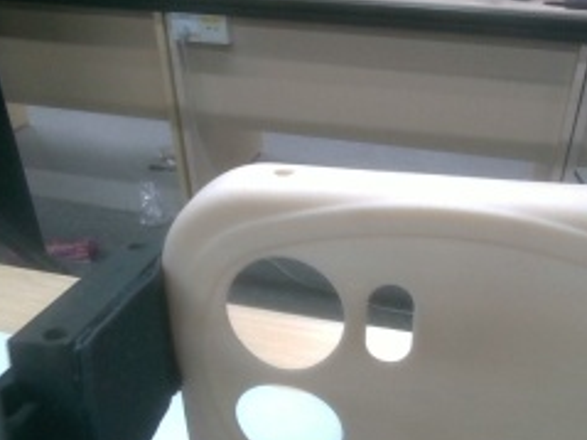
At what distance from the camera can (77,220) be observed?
1.930 meters

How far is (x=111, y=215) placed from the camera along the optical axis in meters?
1.942

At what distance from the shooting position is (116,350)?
0.241ft

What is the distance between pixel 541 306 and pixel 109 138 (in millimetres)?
2644

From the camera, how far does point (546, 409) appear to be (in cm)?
7.4

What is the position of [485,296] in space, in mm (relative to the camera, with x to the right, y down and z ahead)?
(27, 11, 71)

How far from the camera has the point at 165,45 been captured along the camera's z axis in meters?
1.643

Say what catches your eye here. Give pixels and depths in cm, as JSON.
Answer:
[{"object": "beige plastic plate", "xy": [531, 291], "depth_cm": 6.9}]

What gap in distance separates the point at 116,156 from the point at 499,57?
1658 millimetres

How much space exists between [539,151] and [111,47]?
131.8 cm

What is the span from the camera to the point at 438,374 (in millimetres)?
77

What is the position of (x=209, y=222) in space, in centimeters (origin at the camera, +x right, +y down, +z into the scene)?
(-1.2, 0.0, 8.0)

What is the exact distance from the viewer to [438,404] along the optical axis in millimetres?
78

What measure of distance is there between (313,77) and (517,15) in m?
0.643

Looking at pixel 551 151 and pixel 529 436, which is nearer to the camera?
pixel 529 436

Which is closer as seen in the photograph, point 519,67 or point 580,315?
point 580,315

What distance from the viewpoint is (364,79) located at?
151.4 centimetres

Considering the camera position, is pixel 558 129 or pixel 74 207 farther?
pixel 74 207
